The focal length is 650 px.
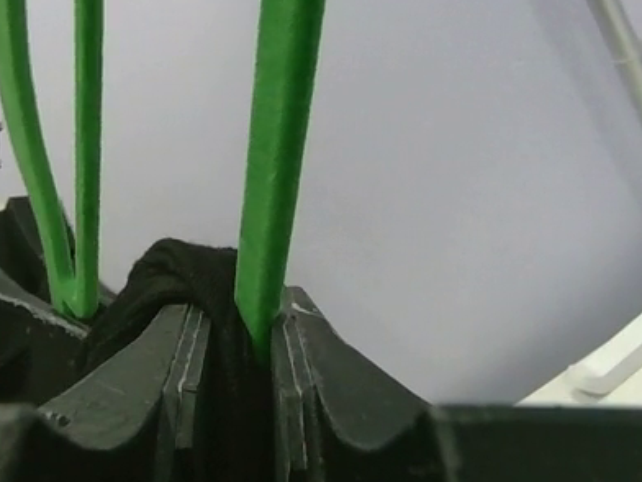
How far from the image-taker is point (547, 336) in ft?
2.324

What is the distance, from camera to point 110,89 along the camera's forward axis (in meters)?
0.556

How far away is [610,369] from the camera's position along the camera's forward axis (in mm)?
627

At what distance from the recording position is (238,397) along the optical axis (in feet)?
0.348

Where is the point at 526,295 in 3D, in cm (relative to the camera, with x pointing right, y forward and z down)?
(20.8, 69.0, 5.5)

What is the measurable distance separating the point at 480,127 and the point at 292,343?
0.559 m

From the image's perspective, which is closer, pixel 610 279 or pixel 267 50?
pixel 267 50

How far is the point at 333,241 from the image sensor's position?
0.633 metres

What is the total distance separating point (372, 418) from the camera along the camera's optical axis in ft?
0.251

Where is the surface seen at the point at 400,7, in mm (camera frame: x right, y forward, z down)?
(71, 582, -210)

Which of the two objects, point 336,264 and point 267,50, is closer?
point 267,50

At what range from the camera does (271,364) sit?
110 millimetres

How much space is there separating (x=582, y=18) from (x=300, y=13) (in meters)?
0.612

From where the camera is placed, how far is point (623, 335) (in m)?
0.653

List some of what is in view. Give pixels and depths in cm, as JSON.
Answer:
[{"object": "green bar", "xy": [292, 66], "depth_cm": 9.1}]

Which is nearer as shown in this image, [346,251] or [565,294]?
[346,251]

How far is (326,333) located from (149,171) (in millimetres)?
504

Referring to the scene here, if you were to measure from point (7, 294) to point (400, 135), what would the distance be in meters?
0.469
